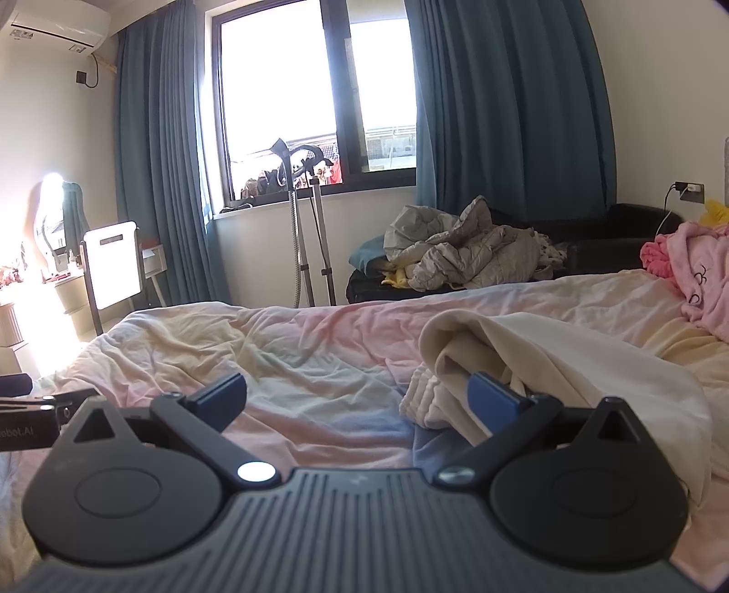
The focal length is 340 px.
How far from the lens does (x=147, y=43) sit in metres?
1.485

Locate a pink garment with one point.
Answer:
(702, 269)

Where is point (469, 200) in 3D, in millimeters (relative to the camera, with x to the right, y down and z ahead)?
(583, -481, 1643)

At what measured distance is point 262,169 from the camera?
6.493ft

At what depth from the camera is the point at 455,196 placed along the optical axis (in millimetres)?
1644

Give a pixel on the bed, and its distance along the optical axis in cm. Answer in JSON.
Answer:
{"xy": [283, 361], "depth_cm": 50.9}

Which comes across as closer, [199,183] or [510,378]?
[510,378]

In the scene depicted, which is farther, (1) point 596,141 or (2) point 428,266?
(1) point 596,141

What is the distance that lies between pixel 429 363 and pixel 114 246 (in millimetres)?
1500

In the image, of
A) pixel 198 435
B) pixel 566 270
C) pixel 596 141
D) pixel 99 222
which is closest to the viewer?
pixel 198 435

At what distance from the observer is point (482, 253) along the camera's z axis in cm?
123.5

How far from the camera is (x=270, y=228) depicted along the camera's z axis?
1.854m

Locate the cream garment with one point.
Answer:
(570, 365)

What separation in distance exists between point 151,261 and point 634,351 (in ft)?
6.739

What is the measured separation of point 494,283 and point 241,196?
158.4cm

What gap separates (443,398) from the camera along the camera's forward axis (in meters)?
0.304

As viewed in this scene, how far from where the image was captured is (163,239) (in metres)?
1.835

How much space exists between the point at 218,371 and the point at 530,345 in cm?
42.5

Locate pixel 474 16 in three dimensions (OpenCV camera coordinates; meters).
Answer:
(0.651, -1.523, 1.325)

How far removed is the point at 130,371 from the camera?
48.1cm
